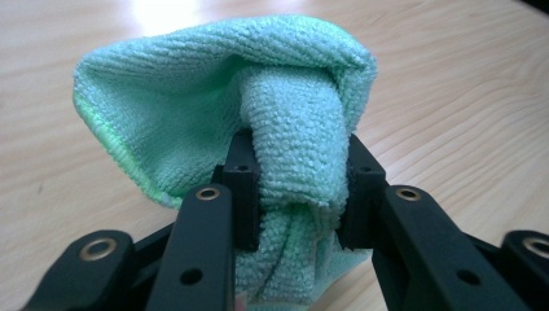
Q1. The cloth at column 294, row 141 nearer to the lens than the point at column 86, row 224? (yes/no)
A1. yes

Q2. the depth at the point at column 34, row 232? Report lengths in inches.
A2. around 6.5 inches

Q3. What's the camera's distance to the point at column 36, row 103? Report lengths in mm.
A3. around 222 millimetres

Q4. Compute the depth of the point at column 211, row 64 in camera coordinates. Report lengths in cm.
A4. around 9.4 centimetres

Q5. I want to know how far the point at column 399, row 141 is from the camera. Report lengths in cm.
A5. around 23.4 centimetres

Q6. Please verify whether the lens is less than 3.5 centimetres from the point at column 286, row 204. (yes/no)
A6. no

